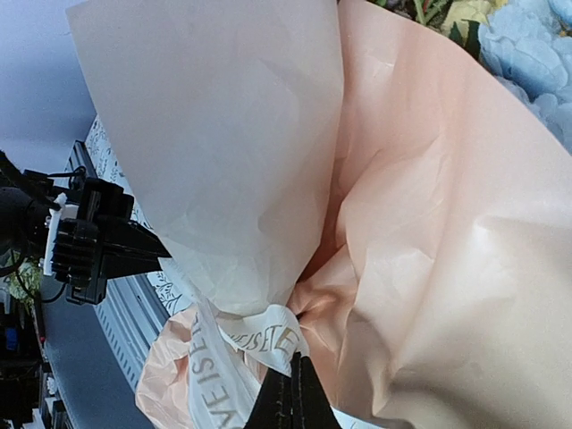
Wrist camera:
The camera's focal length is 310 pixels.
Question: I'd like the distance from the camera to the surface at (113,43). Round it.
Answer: approximately 7 centimeters

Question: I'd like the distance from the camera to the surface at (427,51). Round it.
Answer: approximately 11 centimeters

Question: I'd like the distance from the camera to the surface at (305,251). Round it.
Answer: approximately 14 centimeters

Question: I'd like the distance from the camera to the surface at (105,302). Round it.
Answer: approximately 37 centimeters

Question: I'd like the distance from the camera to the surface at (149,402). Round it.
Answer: approximately 20 centimeters

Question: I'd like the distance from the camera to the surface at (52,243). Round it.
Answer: approximately 12 centimeters

